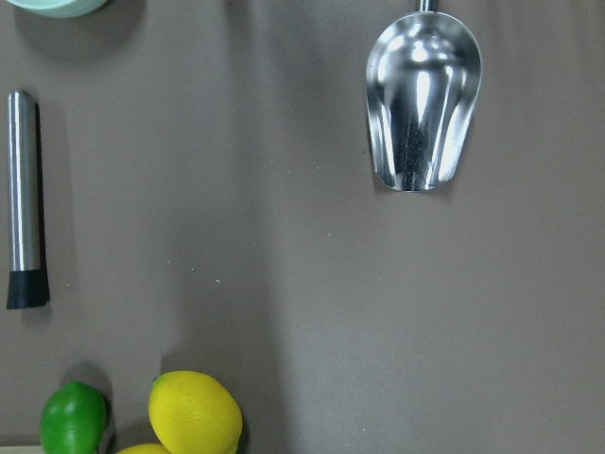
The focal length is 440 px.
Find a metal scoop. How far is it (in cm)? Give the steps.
Pixel: (423, 73)
Opposite edges: (367, 95), (476, 95)
Apparent size = 476 - 367 = 109 px
True size ≈ 9.4 cm
Depth = focal length * true size / apparent size = 440 * 9.4 / 109 = 37.9 cm
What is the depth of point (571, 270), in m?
0.396
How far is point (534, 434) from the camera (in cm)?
39.5
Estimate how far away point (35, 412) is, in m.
0.426
